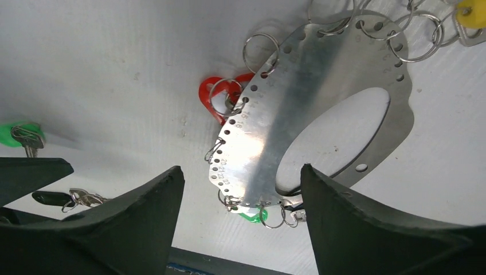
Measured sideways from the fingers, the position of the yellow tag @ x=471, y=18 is 11.0 centimeters to the right.
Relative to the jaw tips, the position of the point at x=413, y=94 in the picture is higher.
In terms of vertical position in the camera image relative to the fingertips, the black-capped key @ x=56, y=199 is further down.
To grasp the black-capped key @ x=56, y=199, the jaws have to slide left.
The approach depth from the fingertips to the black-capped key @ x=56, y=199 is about 3.7 centimeters.
